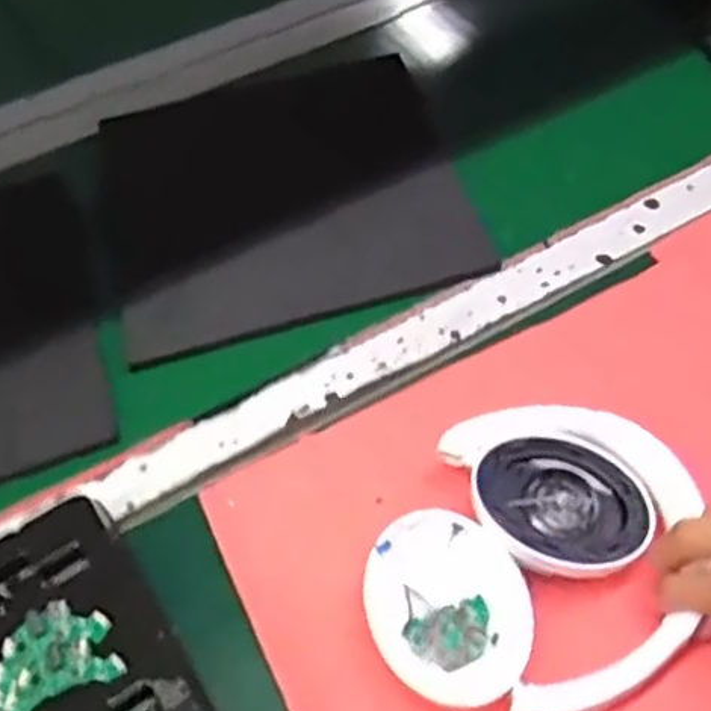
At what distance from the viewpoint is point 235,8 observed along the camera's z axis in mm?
1197

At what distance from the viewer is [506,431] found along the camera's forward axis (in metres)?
0.500

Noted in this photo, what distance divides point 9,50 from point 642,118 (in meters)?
0.790

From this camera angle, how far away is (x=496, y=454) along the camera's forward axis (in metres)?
0.485

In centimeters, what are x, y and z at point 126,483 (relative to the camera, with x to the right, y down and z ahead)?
(-13.5, 7.5, 55.3)

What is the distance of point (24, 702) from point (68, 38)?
0.901 metres

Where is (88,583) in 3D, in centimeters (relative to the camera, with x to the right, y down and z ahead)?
(-13.9, 11.9, 49.7)

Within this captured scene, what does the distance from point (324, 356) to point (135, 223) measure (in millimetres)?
242

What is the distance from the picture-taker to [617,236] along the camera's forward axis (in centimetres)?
62.2

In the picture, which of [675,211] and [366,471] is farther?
[675,211]

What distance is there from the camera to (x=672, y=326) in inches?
22.68

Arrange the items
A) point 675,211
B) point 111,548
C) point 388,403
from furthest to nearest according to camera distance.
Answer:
point 675,211 > point 388,403 > point 111,548

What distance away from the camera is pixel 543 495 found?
47.9 centimetres

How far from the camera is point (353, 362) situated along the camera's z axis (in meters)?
0.585

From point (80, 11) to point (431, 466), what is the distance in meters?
0.852

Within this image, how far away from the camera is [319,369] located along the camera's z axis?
584mm

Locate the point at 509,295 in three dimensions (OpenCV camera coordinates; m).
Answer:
(0.105, -0.041, 0.603)

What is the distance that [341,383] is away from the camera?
22.79 inches

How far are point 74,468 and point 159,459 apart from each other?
0.168ft

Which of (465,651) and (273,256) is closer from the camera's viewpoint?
(465,651)

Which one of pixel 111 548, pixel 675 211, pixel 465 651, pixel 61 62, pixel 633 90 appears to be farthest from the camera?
pixel 61 62

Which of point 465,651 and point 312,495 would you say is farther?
point 312,495

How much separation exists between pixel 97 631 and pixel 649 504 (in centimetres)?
29.8
